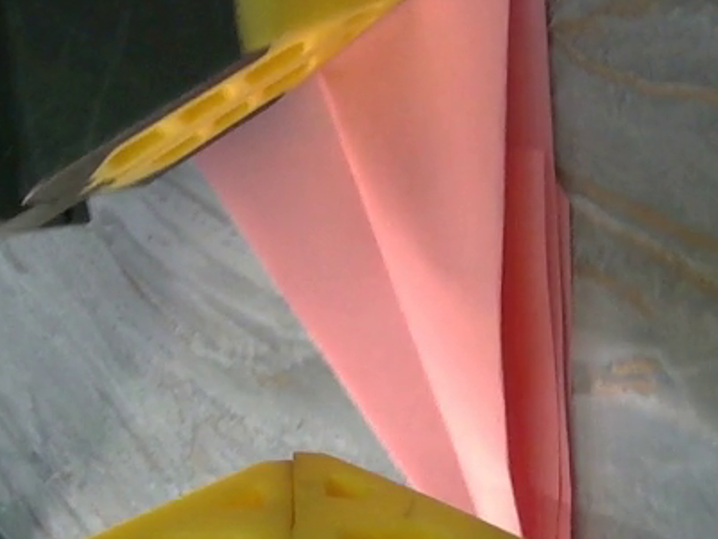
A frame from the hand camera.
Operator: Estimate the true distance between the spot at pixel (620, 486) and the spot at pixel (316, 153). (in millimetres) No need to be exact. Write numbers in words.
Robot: eighty millimetres
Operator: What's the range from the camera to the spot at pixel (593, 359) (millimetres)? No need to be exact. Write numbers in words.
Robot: one hundred thirteen millimetres
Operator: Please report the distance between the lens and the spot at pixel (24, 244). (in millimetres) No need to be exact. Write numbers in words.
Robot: two hundred fifty-eight millimetres
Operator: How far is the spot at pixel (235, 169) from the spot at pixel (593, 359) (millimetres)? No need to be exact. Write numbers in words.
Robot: eighty-eight millimetres
